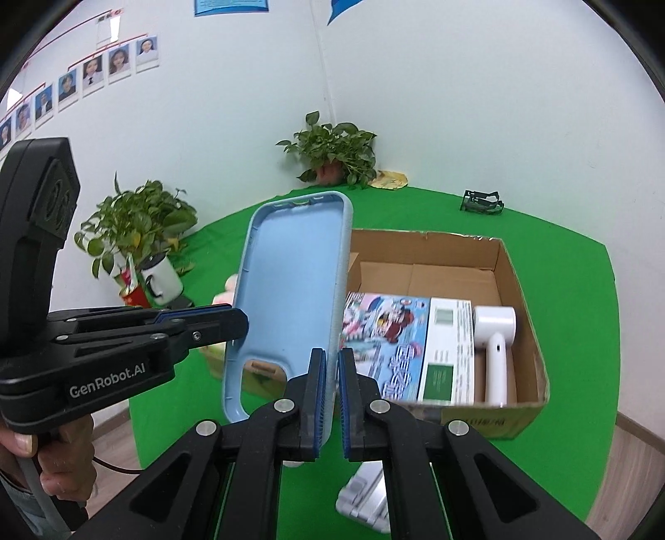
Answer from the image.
Estimate how far from the lens the surface at 217,386 is. A rough figure will do. About 33 centimetres from the camera.
distance camera the surface at 296,133
A rough figure will do. Estimated at 104 centimetres.
What depth would a depth sensor at the camera report for the surface at 434,240? A rough figure will do. The surface at 434,240 sits about 43 centimetres away.
Depth of the surface at 420,211 from the viewer? A rough figure will do. The surface at 420,211 sits about 75 centimetres away.
Say the depth of the surface at 548,364. A rough figure will do. That's 26 centimetres.
Note to self: check how much farther the surface at 259,162 is from the camera than the surface at 540,373. A rough figure will do. Just about 84 centimetres.
If you stretched a string from the surface at 540,373 straight to the surface at 259,162, how long would it be? A rough figure will do. That's roughly 120 centimetres.
